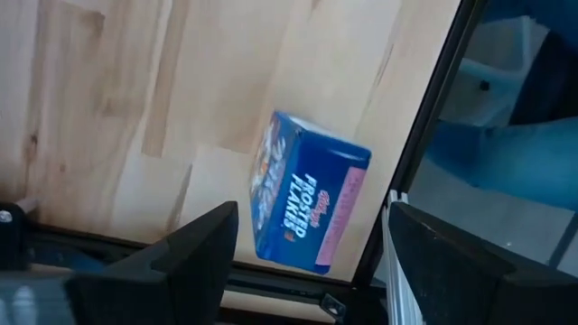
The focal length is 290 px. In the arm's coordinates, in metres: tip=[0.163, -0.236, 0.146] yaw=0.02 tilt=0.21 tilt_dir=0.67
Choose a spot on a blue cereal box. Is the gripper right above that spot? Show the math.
Blue cereal box: at (310, 167)
Spot straight below the gripper: (299, 188)
Error right in the picture ≈ 0.005 m
Error up in the picture ≈ 0.011 m
Picture right, in the arm's axes = (cos(yaw), sin(yaw)) = (cos(0.02), sin(0.02)) = (1.000, 0.020)
Picture up, in the arm's axes = (-sin(yaw), cos(yaw)) = (-0.020, 1.000)
Move = error right × picture right + error up × picture up = 0.005 × (1.000, 0.020) + 0.011 × (-0.020, 1.000) = (0.005, 0.011) m
Goal = tip + move = (0.163, -0.236) + (0.005, 0.011) = (0.168, -0.225) m
Length of the move = √(0.005² + 0.011²) = 0.012 m
Lined up (within 0.02 m)? 0.012 < 0.02, so yes
